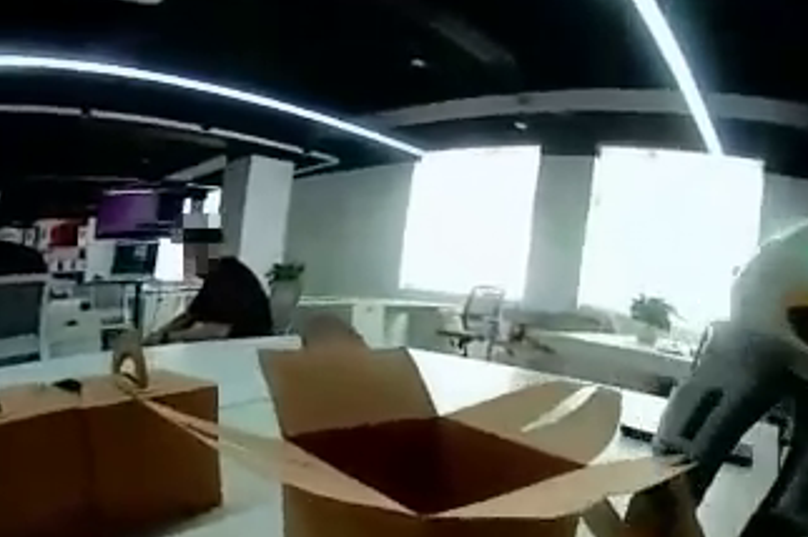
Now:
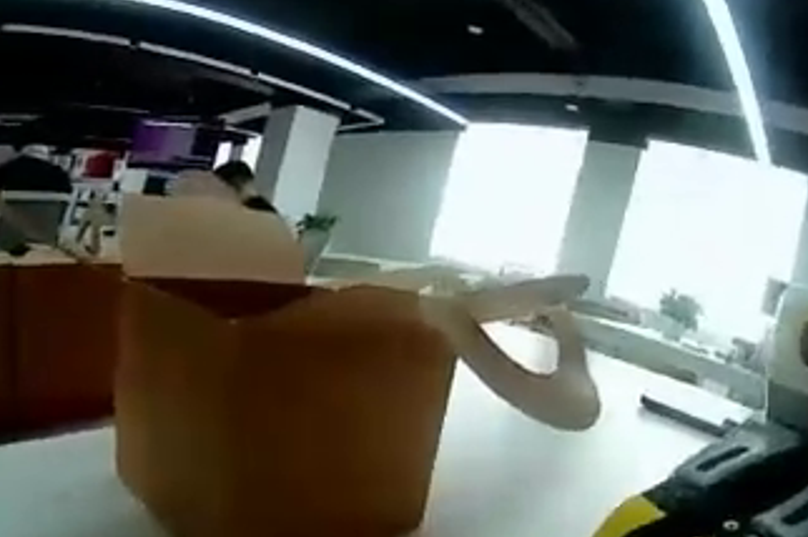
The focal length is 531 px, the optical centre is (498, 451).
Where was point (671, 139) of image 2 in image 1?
[621, 143]
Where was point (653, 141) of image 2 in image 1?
[605, 148]
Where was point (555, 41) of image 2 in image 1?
[496, 63]
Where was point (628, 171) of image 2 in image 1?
[584, 181]
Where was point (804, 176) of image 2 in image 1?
[757, 162]
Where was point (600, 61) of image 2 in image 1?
[542, 77]
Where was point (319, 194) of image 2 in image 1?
[284, 242]
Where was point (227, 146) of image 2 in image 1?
[188, 203]
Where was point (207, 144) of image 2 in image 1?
[171, 207]
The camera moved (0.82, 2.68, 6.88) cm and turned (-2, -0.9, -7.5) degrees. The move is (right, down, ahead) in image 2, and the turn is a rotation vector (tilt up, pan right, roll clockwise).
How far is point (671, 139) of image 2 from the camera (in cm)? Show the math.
In image 1: (621, 143)
Lens distortion: too large to triangulate
Depth ≈ 381.1 cm
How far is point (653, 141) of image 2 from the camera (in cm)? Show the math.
In image 1: (605, 148)
Lens distortion: too large to triangulate
Depth ≈ 390.1 cm
